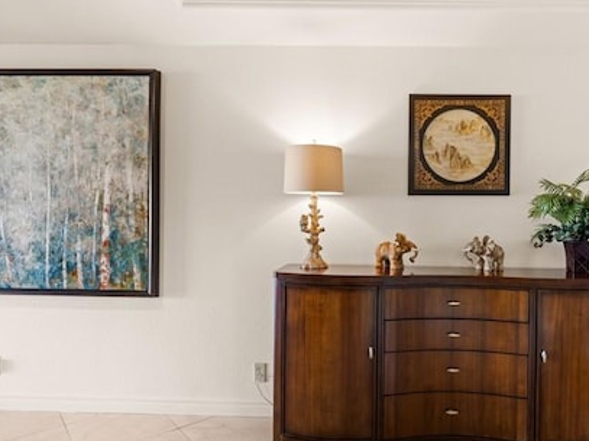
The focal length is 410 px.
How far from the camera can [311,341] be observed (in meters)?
2.06

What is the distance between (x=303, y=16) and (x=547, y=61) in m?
1.52

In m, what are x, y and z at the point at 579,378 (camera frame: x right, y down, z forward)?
(1.39, 0.77, 1.81)

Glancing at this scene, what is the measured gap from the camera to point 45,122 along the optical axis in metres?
2.88

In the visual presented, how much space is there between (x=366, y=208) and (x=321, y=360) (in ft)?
3.23

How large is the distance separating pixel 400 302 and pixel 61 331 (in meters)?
2.18

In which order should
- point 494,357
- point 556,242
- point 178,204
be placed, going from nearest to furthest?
point 494,357, point 556,242, point 178,204

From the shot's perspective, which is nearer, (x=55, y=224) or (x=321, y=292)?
(x=321, y=292)

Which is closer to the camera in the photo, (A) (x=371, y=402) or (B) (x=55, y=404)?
(A) (x=371, y=402)

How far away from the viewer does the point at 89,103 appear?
2.84 m

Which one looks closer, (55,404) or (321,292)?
(321,292)

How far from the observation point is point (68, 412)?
2802 millimetres

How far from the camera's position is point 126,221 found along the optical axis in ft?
9.07

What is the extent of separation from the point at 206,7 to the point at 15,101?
147 centimetres

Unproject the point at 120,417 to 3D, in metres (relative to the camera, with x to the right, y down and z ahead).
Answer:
(-1.04, 1.22, 2.70)

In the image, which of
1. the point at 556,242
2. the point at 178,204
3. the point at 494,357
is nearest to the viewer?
the point at 494,357

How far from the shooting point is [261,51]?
107 inches

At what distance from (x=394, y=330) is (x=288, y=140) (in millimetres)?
1346

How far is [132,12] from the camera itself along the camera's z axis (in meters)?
2.42

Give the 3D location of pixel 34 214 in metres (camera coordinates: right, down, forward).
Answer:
(-1.59, -0.03, 2.86)

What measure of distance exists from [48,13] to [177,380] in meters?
2.23

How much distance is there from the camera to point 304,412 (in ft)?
6.76

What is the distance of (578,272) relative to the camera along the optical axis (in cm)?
199
